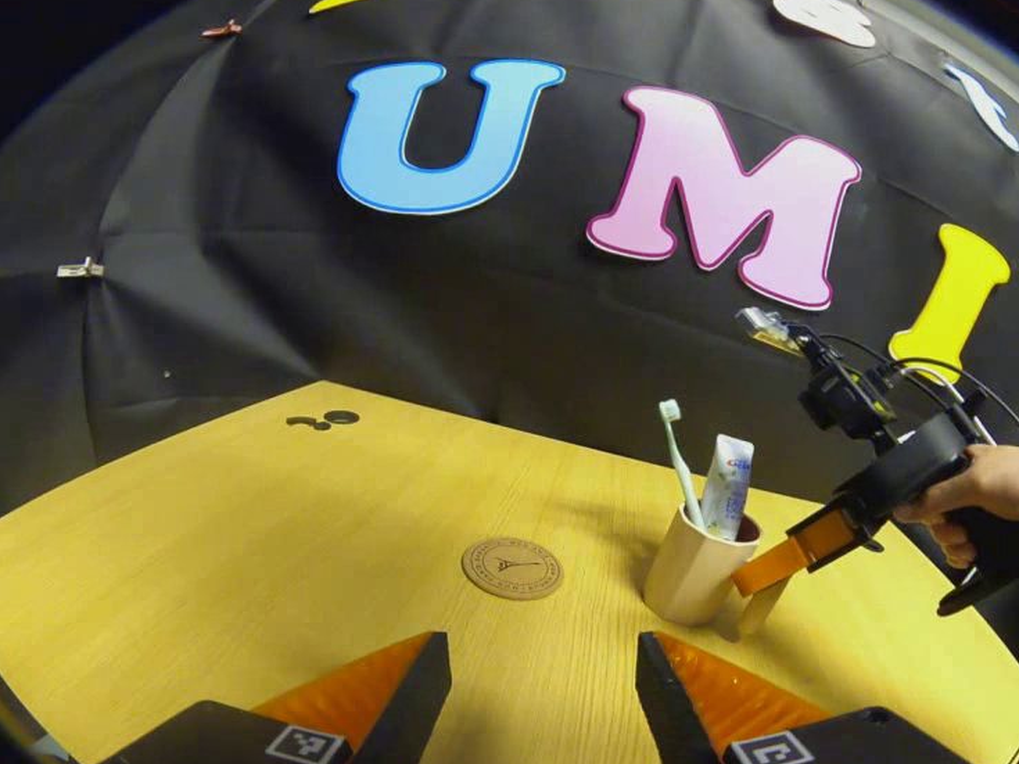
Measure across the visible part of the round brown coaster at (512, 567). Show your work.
Real span: about 9.2 cm
Opposite edges: (462, 556), (560, 581)
Span in the image = sqrt((560 - 462)^2 + (581 - 556)^2) = 101 px
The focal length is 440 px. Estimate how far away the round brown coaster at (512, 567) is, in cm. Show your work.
Distance = focal length * real span / span in the image = 440 * 9.2 / 101 = 40.1 cm
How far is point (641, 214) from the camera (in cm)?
50.9
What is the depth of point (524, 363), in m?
0.660
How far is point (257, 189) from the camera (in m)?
0.512
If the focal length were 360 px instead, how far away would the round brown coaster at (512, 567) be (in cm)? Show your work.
Distance = focal length * real span / span in the image = 360 * 9.2 / 101 = 32.8 cm
